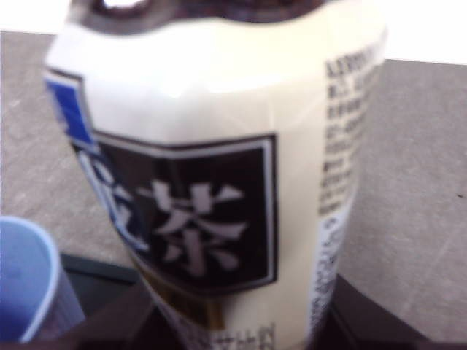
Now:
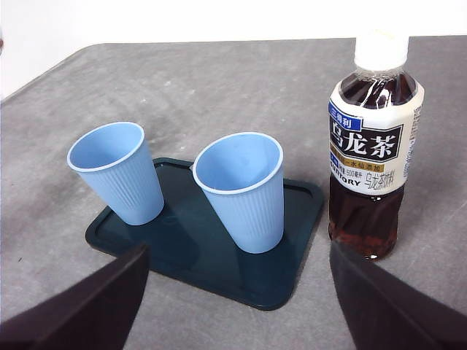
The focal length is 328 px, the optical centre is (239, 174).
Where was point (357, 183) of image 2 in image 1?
out of view
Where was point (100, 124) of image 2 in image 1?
out of view
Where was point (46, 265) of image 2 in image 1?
out of view
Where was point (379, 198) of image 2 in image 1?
out of view
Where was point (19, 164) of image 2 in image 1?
out of view
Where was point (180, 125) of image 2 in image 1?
out of view
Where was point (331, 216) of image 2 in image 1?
out of view
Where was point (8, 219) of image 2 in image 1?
out of view
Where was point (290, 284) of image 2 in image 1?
out of view
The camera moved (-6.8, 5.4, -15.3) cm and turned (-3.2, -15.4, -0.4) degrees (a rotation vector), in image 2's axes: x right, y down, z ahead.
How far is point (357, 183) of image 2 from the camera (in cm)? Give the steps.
Same point in image 1: out of view, so can't triangulate
Depth by eye ≈ 25.1 cm
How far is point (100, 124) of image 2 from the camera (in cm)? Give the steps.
Same point in image 1: out of view, so can't triangulate
Depth by eye ≈ 61.7 cm
